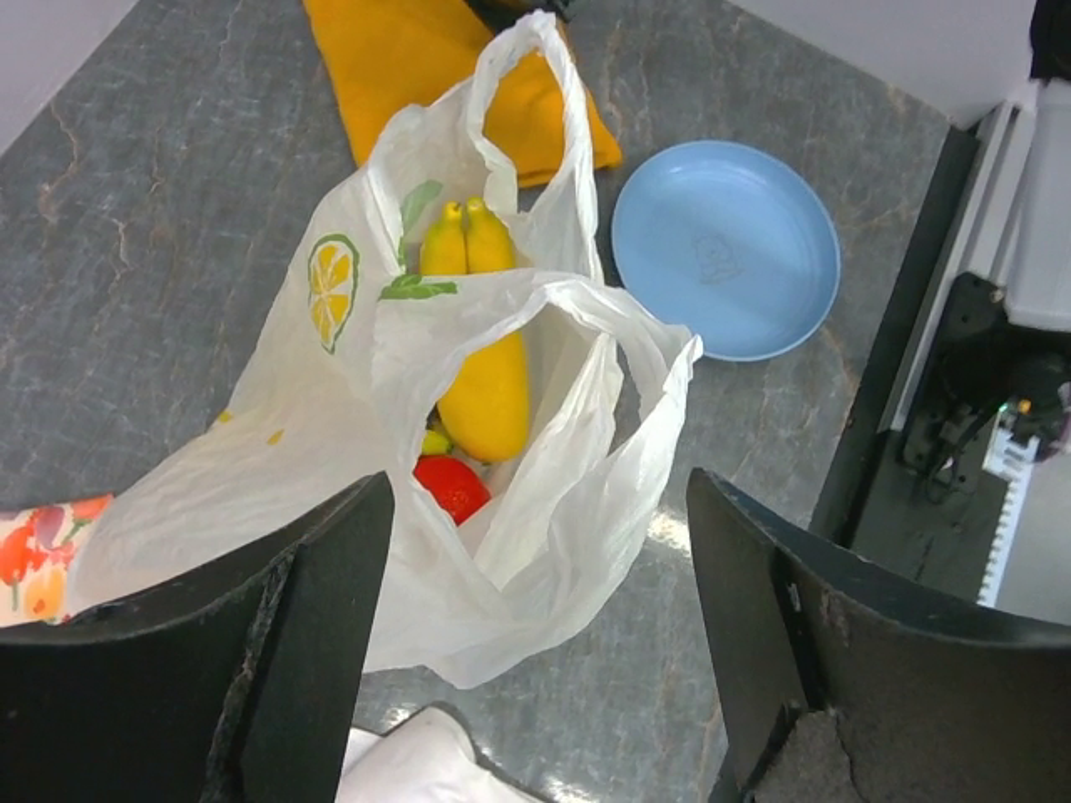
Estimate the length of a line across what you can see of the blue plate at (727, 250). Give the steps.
True size ≈ 20.0 cm
Edge pixels: (632, 174), (824, 318)
Apparent size = √((824 − 632)² + (318 − 174)²) = 240 px
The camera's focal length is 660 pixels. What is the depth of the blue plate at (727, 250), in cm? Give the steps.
Depth = focal length × true size / apparent size = 660 × 20.0 / 240 = 55.0 cm
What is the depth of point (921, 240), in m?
0.610
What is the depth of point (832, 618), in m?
0.076
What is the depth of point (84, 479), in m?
0.460
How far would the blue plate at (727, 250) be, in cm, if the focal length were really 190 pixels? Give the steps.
Depth = focal length × true size / apparent size = 190 × 20.0 / 240 = 15.8 cm
